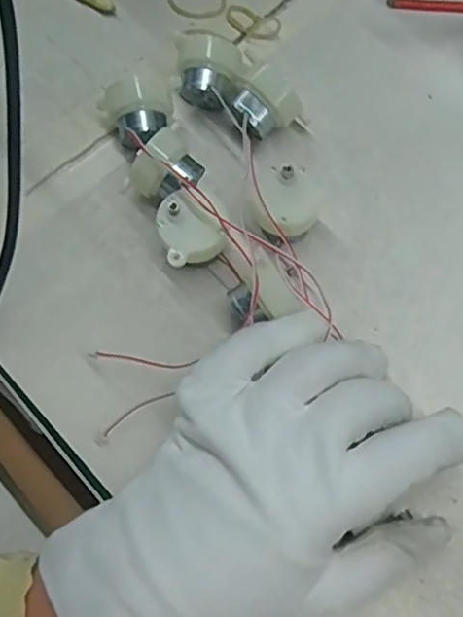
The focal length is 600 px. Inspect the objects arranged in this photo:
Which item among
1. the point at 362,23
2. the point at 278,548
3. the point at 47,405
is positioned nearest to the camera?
the point at 278,548

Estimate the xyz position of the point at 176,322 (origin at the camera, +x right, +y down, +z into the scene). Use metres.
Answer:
(-0.025, 0.007, 0.282)

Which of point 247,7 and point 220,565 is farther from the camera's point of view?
point 247,7

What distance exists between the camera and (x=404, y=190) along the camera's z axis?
303 millimetres

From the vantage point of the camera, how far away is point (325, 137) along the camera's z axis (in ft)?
1.03

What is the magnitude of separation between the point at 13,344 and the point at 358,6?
26.1 centimetres

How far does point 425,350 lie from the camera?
0.27m

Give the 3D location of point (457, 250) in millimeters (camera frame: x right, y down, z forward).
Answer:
(110, -28, 289)

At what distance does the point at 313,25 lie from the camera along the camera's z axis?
0.34m

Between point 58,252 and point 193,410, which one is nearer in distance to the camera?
point 193,410

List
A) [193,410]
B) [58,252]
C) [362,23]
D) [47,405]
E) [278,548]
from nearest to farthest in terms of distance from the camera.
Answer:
1. [278,548]
2. [193,410]
3. [47,405]
4. [58,252]
5. [362,23]

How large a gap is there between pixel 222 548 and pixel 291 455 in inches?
1.57

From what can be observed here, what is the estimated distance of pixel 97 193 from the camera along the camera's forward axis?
0.31 metres

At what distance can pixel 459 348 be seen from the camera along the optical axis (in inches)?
10.77

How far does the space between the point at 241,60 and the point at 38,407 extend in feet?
0.63

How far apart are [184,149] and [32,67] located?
11.1 cm

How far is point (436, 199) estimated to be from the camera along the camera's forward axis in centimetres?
30.0

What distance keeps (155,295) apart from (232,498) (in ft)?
0.38

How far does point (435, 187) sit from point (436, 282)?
0.05 m

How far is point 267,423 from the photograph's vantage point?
220mm

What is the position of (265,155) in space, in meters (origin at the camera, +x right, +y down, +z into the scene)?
(0.018, -0.077, 0.311)

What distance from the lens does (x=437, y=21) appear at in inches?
13.34

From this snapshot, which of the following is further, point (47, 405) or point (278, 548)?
point (47, 405)
